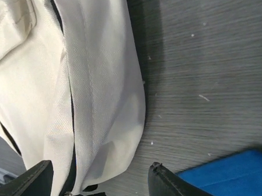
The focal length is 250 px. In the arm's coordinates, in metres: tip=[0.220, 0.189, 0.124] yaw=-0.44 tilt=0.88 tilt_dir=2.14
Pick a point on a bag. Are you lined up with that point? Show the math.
Bag: at (35, 79)
Going straight down, the gripper lands at: (192, 115)
Gap right in the image ≈ -0.119 m
Gap up in the image ≈ 0.026 m
Image right, in the arm's axes = (cos(yaw), sin(yaw)) = (cos(-0.44), sin(-0.44)) = (0.905, -0.426)
Image up, in the arm's axes = (-sin(yaw), cos(yaw)) = (0.426, 0.905)
Move = gap right · image right + gap up · image up = -0.119 · (0.905, -0.426) + 0.026 · (0.426, 0.905) = (-0.097, 0.074) m
New position = tip + move = (0.220, 0.189) + (-0.097, 0.074) = (0.123, 0.263) m
Distance to move = √((-0.097)² + 0.074²) = 0.122 m
Lined up (within 0.02 m)? 0.122 ≥ 0.02, so no
